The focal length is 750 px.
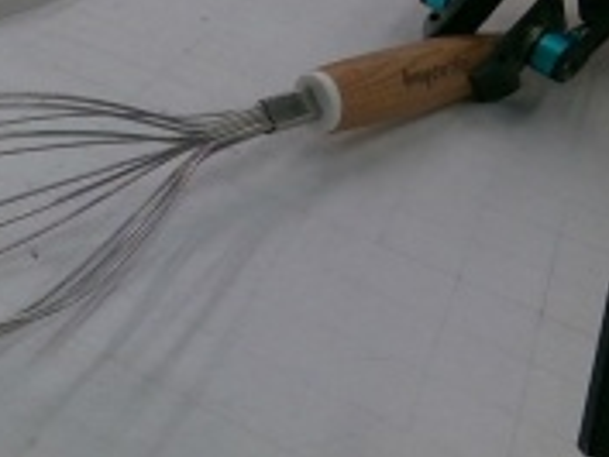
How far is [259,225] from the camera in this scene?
0.742ft

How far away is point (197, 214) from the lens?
0.730 feet

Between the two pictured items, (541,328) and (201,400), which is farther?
(541,328)

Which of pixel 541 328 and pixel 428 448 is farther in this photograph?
pixel 541 328

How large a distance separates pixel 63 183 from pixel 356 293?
92mm

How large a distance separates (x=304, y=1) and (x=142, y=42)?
0.092 metres

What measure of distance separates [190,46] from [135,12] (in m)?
0.033

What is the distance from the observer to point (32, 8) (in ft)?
0.947

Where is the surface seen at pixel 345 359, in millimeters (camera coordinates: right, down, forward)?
(10, 34, 196)

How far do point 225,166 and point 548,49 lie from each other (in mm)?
128

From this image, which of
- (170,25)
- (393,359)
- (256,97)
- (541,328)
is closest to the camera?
(393,359)

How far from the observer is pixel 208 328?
191 mm

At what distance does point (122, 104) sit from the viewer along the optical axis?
255mm

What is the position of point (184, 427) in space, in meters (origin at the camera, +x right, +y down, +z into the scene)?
(-0.027, 0.046, 0.167)

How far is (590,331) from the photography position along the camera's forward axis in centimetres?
22.9

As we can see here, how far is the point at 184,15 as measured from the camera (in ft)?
1.029

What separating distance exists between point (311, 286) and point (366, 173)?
0.203ft

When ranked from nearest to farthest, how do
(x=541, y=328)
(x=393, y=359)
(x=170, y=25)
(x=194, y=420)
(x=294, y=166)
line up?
(x=194, y=420) → (x=393, y=359) → (x=541, y=328) → (x=294, y=166) → (x=170, y=25)

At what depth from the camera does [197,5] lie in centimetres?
32.4

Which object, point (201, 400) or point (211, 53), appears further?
point (211, 53)

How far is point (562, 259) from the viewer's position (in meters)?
0.251

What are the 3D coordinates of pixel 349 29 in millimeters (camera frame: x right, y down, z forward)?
(18, -86, 339)

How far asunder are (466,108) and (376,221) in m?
0.089
